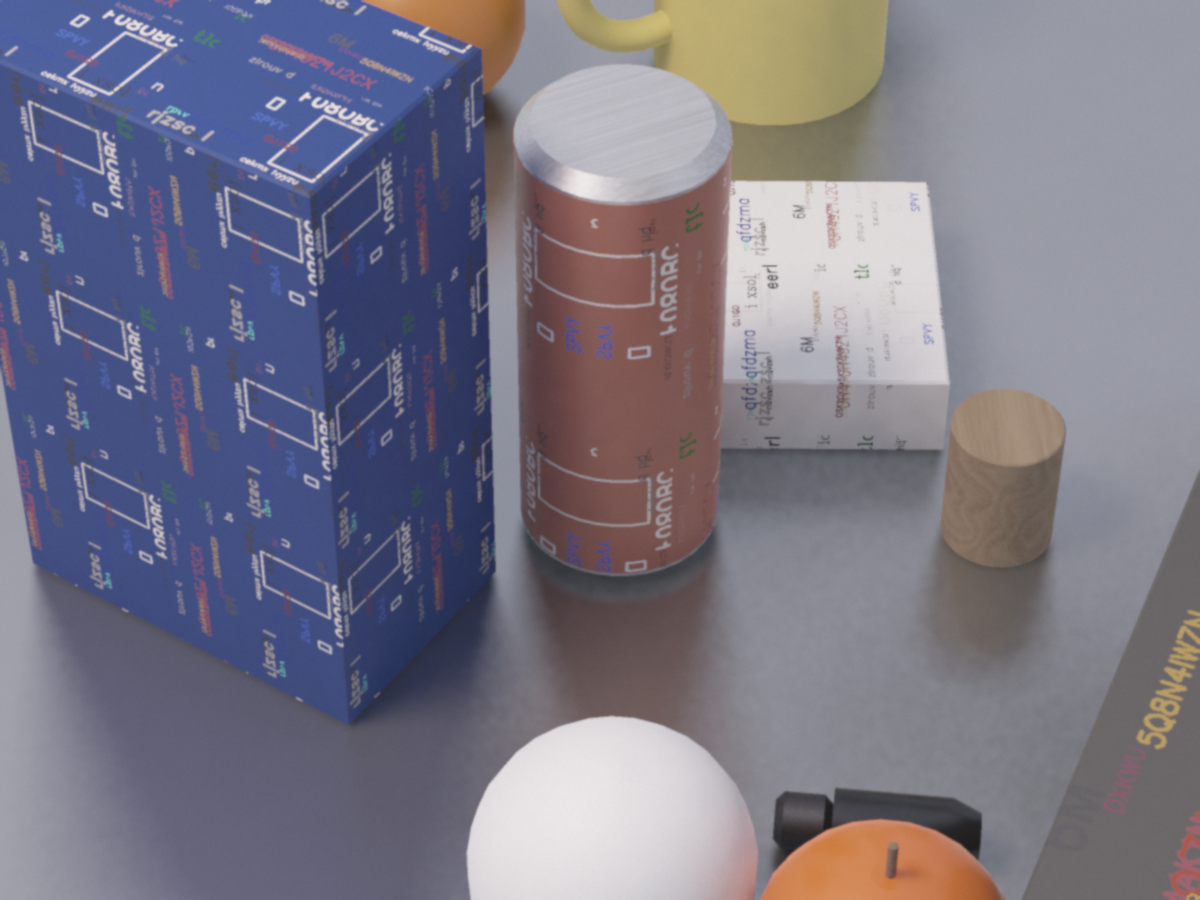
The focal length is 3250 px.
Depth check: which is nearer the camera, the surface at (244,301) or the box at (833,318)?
The surface at (244,301)
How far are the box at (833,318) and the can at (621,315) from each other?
5 in
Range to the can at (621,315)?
31 in
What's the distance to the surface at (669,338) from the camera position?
32 in
